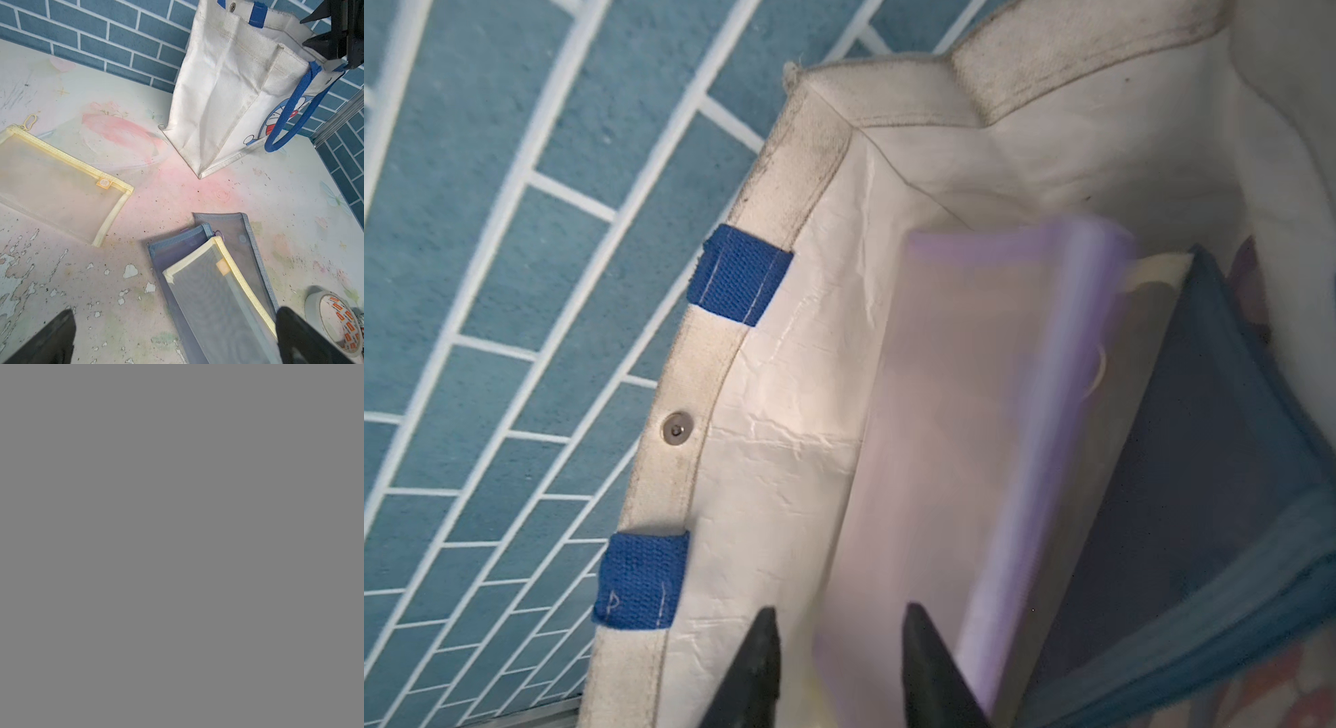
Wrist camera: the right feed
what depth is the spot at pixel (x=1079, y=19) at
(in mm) roughly 113 mm
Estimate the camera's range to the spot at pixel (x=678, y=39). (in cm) roughly 16.7 cm
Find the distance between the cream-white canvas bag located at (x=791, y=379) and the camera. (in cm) roughly 24.1 cm
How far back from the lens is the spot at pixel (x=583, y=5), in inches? roughly 5.9 in
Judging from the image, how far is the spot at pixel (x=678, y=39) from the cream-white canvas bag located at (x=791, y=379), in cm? roughly 14.6 cm
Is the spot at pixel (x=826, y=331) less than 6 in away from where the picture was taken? nope
